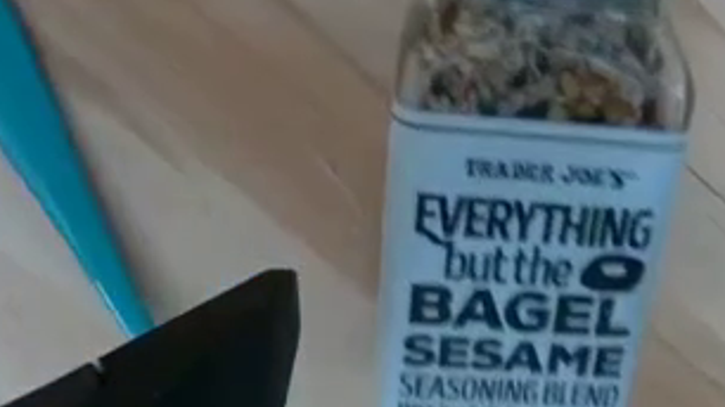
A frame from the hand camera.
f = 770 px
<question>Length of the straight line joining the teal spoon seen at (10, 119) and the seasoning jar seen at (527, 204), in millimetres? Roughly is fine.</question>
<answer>101</answer>
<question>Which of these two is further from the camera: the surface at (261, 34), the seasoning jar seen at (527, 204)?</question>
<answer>surface at (261, 34)</answer>
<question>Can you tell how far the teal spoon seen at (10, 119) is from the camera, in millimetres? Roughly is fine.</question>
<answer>153</answer>
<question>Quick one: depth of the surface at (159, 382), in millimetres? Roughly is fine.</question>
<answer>74</answer>
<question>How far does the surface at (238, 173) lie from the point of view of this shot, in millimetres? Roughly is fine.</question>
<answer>158</answer>
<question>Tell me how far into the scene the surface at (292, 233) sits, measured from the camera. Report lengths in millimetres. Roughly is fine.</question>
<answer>163</answer>
